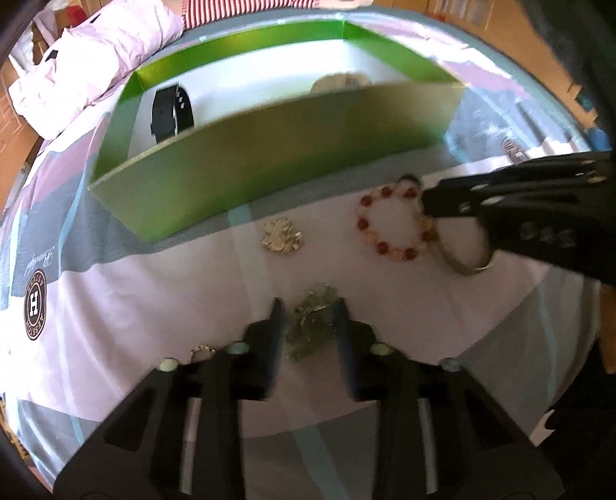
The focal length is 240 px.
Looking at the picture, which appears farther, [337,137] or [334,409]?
[337,137]

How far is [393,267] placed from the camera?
142 millimetres

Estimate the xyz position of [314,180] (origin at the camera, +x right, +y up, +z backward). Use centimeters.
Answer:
(0.5, 4.7, -16.9)

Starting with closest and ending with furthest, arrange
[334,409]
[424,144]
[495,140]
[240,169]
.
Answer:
1. [334,409]
2. [240,169]
3. [424,144]
4. [495,140]

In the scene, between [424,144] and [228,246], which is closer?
[228,246]

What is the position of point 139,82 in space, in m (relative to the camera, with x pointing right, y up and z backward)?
(-0.196, 0.190, -0.173)

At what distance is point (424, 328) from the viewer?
12.5 centimetres

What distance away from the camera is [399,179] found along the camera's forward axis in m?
0.172

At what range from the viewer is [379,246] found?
14.8 cm

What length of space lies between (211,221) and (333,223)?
8.4 cm

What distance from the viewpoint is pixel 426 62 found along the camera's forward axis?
152 millimetres

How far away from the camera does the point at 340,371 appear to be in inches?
4.57

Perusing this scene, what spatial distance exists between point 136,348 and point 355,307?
0.145m

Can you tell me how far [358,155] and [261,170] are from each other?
0.075 meters

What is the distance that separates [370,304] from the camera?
13.2 cm

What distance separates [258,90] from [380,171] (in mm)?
175

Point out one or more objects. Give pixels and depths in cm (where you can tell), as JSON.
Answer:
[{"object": "small gold chain", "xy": [202, 352]}, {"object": "red-and-yellow bead bracelet", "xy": [389, 223]}, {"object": "gold brooch", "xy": [280, 240], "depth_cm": 14.8}]

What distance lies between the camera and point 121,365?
4.24 inches
